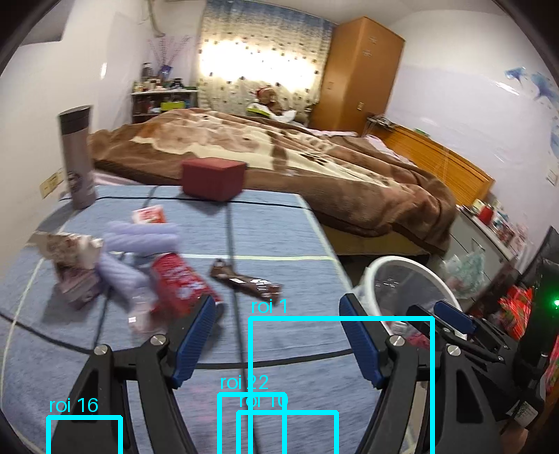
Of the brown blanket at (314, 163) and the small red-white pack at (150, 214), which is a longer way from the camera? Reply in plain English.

The brown blanket is the more distant one.

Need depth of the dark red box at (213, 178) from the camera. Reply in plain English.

358 millimeters or so.

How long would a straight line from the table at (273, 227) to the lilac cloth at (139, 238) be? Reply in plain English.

About 220 millimeters, straight-line.

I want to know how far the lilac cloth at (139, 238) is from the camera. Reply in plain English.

Approximately 210 millimeters.

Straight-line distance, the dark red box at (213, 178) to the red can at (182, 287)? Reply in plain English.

That's roughly 234 millimeters.

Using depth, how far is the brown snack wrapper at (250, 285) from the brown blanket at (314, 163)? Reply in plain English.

About 755 millimeters, straight-line.

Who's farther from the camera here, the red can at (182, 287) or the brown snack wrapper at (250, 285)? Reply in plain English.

My answer is the brown snack wrapper.

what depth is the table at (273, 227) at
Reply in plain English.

I'd estimate 370 millimeters.

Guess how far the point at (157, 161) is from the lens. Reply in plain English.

About 586 millimeters from the camera.

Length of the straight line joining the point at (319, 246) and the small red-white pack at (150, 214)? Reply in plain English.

approx 274 millimeters

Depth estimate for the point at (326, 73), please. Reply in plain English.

About 1919 millimeters.

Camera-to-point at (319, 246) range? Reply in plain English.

About 356 millimeters from the camera.

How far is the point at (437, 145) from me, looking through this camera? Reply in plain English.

Roughly 1175 millimeters from the viewpoint.

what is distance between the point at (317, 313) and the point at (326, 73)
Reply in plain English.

~2709 millimeters

